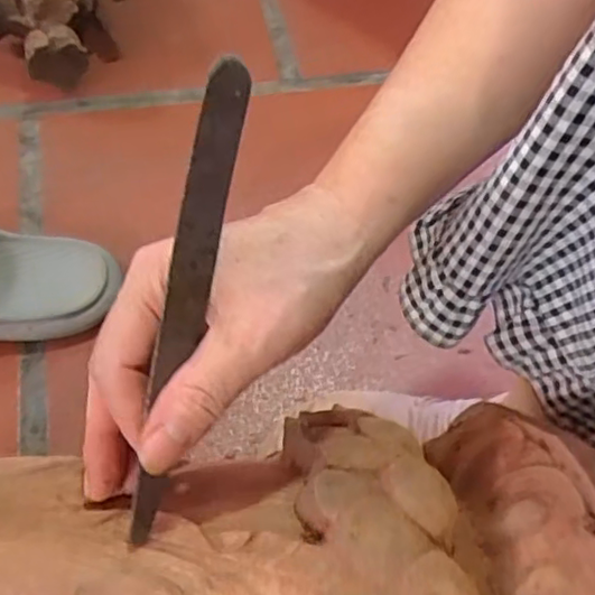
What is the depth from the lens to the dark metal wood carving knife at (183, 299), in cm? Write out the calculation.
Edge pixels: (235, 55), (139, 545)
Actual size across the view ≈ 17.9 cm
Size in the image = sqrt((235 - 139)^2 + (545 - 55)^2) = 499 px
Focal length ≈ 710 px
Distance from the camera = focal length * actual size / size in the image = 710 * 17.9 / 499 = 25.5 cm
